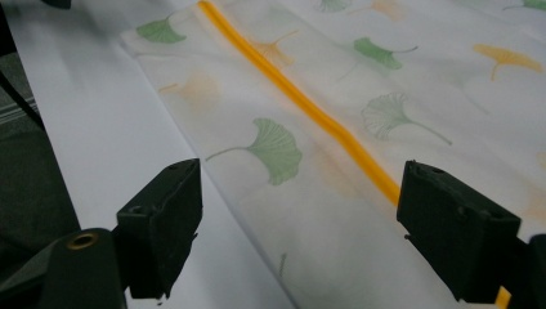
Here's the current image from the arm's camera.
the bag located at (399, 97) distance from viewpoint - 215 millimetres.
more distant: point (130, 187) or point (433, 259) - Point (130, 187).
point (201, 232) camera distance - 153 millimetres.
